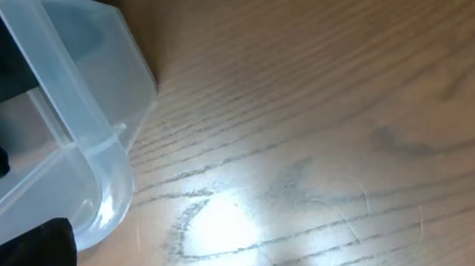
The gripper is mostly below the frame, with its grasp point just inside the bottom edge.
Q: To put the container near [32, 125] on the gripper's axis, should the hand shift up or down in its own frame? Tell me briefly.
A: Move down.
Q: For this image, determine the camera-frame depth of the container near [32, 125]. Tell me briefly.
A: Its depth is about 27.3 cm.
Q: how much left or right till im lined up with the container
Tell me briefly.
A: Just about 16.5 cm left.
